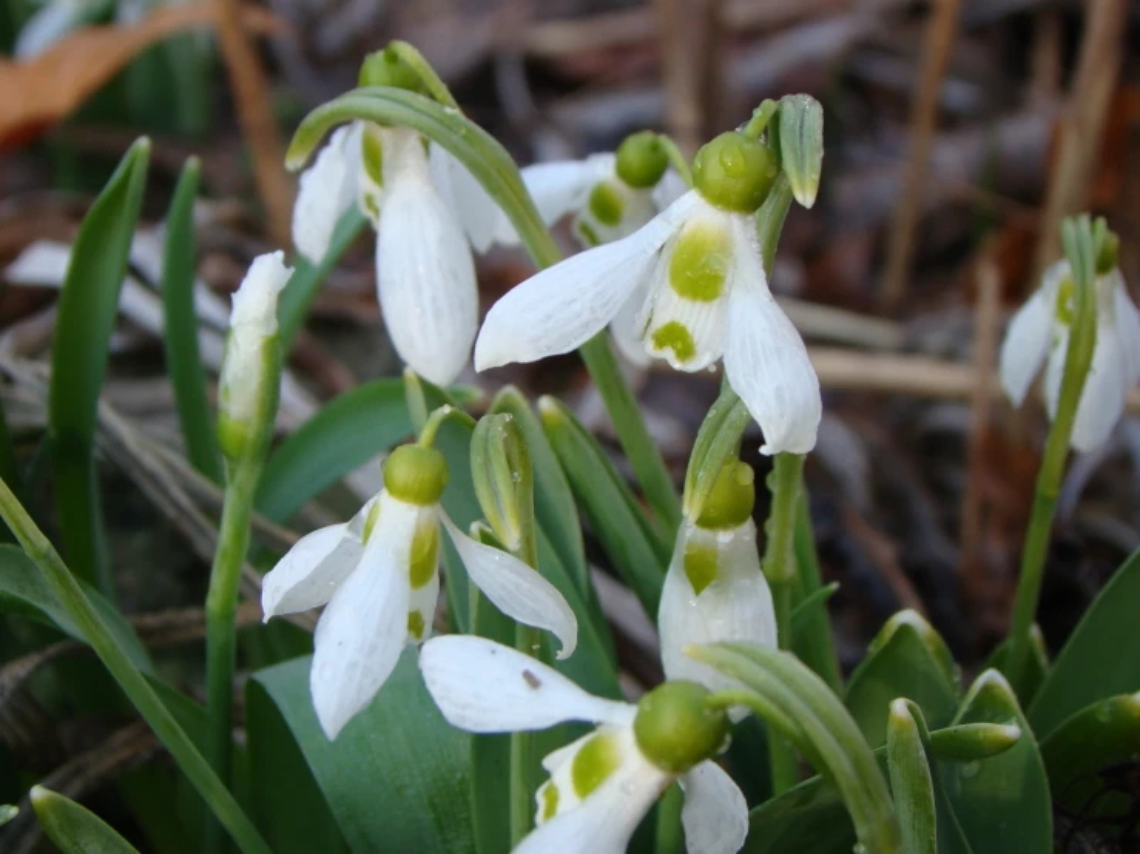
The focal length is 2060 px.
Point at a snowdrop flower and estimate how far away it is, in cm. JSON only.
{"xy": [679, 296], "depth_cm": 21.2}
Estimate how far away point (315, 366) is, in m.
0.408
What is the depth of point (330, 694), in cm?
19.7
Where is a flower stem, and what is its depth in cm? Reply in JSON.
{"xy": [1055, 444], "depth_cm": 24.8}
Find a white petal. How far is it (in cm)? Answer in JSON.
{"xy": [423, 268], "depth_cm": 22.9}
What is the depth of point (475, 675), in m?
0.191
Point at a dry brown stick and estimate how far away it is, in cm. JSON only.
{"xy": [980, 404], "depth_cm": 36.5}
